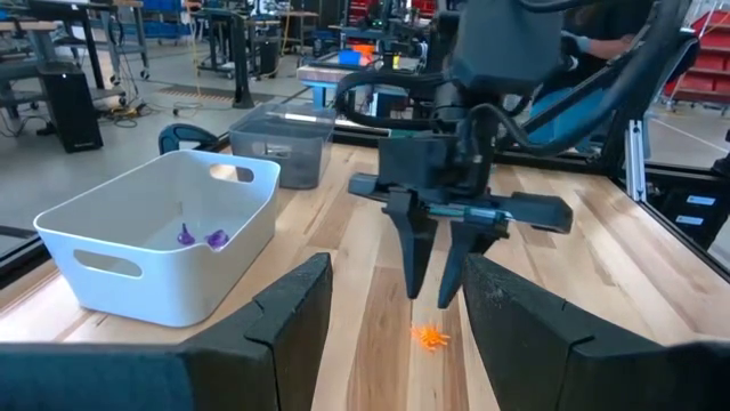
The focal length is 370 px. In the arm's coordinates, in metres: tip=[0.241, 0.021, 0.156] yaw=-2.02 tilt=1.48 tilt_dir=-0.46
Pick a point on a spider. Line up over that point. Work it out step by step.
Spider: at (430, 336)
Spot straight below the gripper: below the picture
Error right in the picture ≈ 0.055 m
Error up in the picture ≈ 0.152 m
Picture right, in the arm's axes = (cos(yaw), sin(yaw)) = (cos(-2.02), sin(-2.02)) = (-0.434, -0.901)
Picture up, in the arm's axes = (-sin(yaw), cos(yaw)) = (0.901, -0.434)
Move = error right × picture right + error up × picture up = 0.055 × (-0.434, -0.901) + 0.152 × (0.901, -0.434) = (0.113, -0.116) m
Goal = tip + move = (0.241, 0.021) + (0.113, -0.116) = (0.354, -0.095) m
Distance to move = √(0.113² + (-0.116)²) = 0.162 m
Lined up before the move (within 0.02 m)? 0.162 ≥ 0.02, so no
